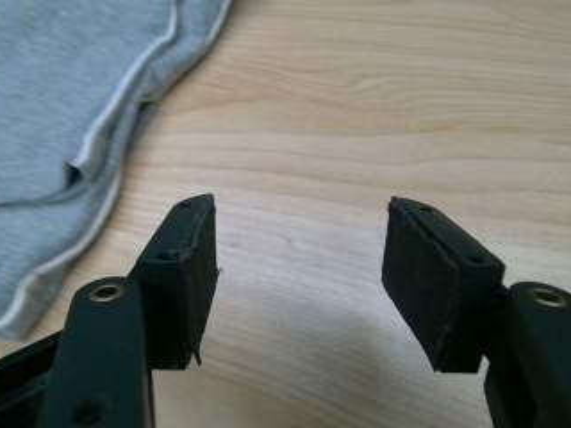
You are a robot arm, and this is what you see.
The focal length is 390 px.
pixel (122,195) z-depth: 15.8 cm
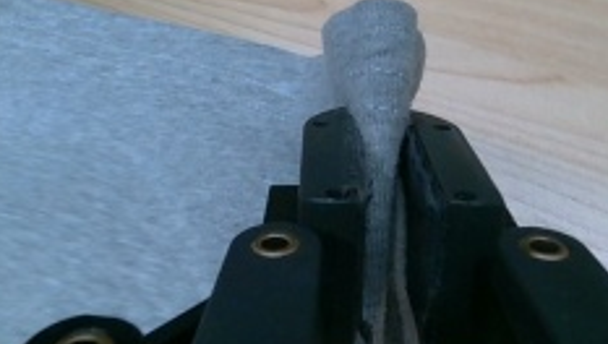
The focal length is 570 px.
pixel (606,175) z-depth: 17.6 cm
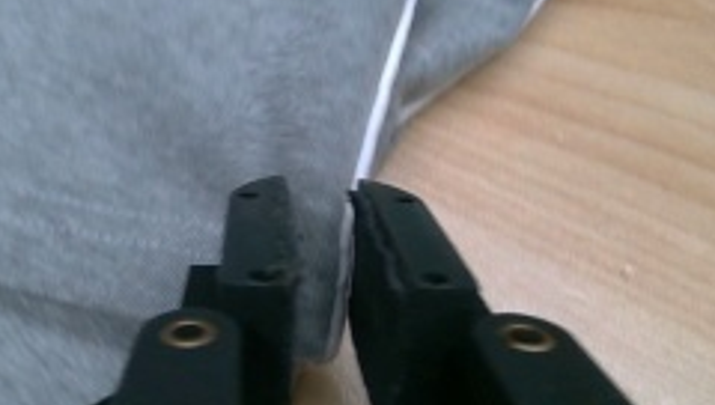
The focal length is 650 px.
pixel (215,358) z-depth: 6.5 cm
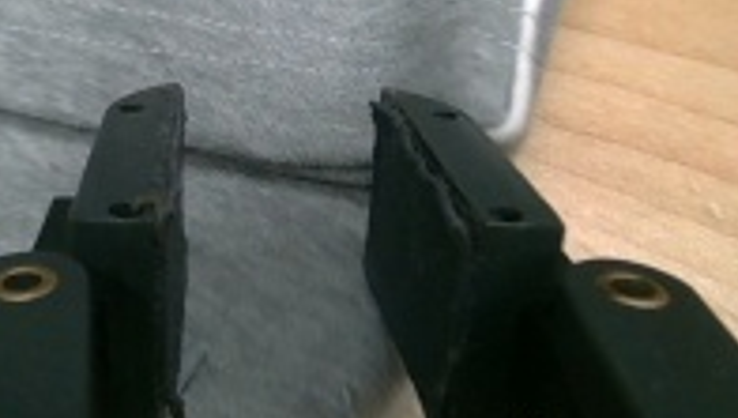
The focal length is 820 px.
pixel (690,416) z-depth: 6.3 cm
